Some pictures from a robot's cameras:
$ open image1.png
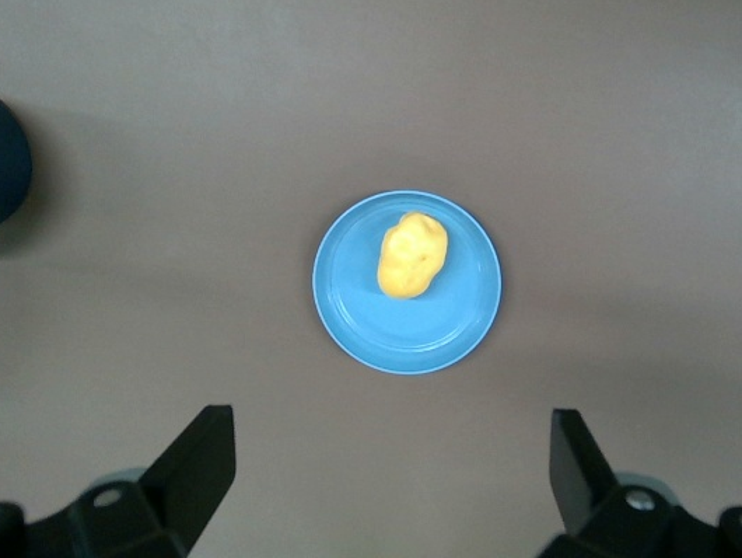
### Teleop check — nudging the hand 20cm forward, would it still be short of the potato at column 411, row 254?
Yes

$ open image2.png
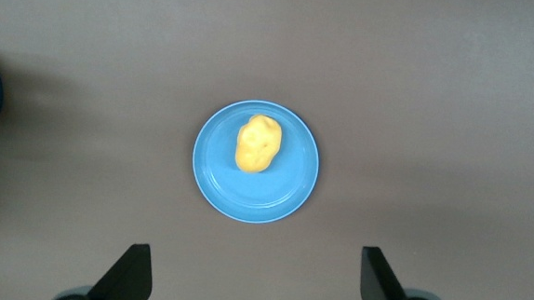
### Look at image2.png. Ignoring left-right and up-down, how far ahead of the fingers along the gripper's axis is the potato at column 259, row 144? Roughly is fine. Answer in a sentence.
The gripper's remaining advance to be level with the potato at column 259, row 144 is 37cm.

